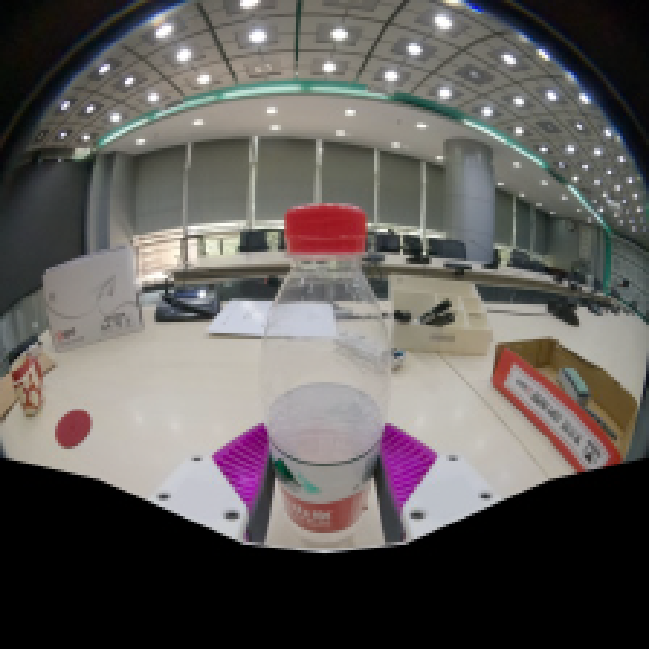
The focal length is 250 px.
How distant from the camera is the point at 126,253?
449mm

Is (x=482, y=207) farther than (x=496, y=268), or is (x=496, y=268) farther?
(x=482, y=207)

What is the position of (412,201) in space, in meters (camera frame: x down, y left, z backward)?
(-2.992, -2.132, -5.452)

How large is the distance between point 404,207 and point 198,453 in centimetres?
633.2

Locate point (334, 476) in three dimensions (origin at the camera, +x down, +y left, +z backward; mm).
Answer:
(72, -4, -103)

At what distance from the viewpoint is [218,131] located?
3.363m

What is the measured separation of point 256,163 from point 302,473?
553.0cm

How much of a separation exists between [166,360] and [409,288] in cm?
54.1

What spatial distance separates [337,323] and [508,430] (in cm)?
32.7

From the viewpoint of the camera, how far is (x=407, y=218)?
5.566 meters

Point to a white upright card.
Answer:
(94, 296)

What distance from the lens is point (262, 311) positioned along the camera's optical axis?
2.135ft

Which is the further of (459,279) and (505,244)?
(505,244)

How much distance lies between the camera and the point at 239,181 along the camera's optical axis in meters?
4.316

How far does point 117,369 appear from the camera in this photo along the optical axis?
35.2 cm

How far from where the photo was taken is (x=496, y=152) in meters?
3.095

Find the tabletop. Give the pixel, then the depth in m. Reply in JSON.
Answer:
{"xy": [160, 392], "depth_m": 0.316}

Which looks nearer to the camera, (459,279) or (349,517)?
(349,517)

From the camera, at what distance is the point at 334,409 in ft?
0.295
